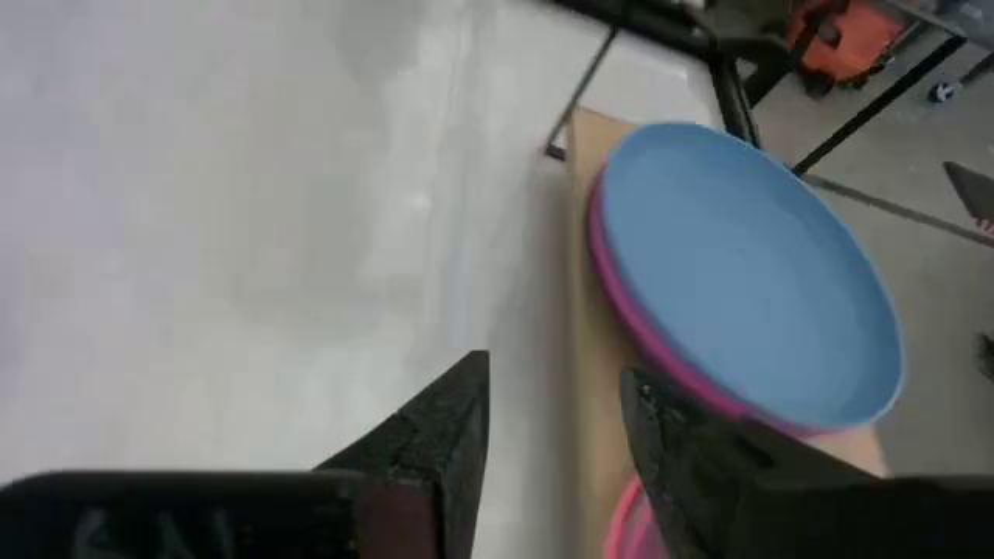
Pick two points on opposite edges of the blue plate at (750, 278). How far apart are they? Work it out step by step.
Real span ≈ 18.9 cm
Edge pixels: (618, 147), (884, 412)
Span in the image = √((884 - 618)² + (412 - 147)²) = 375 px
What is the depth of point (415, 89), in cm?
36.8
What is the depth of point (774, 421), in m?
0.228
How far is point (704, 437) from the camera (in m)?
0.069
